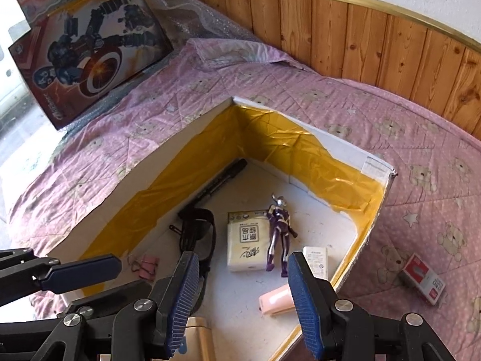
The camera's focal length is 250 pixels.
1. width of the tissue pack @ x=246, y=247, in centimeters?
about 5.0 cm
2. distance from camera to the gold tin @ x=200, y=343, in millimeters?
about 205 mm
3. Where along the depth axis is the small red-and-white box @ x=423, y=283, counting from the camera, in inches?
about 9.1 in
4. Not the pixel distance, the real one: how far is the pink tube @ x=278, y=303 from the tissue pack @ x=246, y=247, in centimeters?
about 7.8 cm
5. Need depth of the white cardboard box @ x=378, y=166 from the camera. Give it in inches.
about 8.9 in
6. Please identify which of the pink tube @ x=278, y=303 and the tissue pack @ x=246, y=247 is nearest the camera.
the pink tube
